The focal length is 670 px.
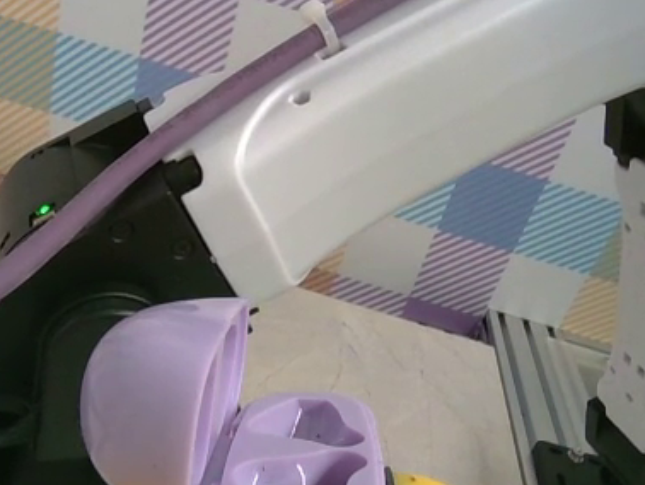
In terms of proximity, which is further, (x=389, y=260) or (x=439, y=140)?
(x=389, y=260)

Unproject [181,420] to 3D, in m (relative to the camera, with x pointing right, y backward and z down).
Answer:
(-0.014, -0.065, 0.018)

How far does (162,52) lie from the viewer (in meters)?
0.683

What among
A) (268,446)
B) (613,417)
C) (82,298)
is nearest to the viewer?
(268,446)

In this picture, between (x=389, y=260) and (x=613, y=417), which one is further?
(x=389, y=260)

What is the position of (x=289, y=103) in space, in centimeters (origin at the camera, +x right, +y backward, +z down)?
(-0.9, -18.5, -3.8)

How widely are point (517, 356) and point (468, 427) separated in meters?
0.152

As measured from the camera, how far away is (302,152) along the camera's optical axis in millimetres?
185

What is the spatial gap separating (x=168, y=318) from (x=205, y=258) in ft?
0.349

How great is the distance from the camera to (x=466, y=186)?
71.5 cm

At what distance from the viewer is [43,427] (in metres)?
0.179

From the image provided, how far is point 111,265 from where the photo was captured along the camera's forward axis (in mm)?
174

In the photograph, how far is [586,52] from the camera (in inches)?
8.04

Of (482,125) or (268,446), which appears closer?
(268,446)

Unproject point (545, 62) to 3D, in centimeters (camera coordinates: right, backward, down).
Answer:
(6.5, -20.1, -5.3)

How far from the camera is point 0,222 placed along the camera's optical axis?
7.69 inches

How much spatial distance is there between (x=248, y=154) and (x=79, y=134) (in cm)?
6.7

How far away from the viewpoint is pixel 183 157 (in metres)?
0.177

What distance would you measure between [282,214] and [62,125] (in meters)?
0.617

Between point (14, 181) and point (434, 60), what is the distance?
130 mm

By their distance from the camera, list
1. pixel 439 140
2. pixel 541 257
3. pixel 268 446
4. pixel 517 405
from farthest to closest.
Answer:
pixel 541 257 → pixel 517 405 → pixel 439 140 → pixel 268 446

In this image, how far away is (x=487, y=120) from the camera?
205mm

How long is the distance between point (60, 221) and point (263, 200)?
5.3 cm
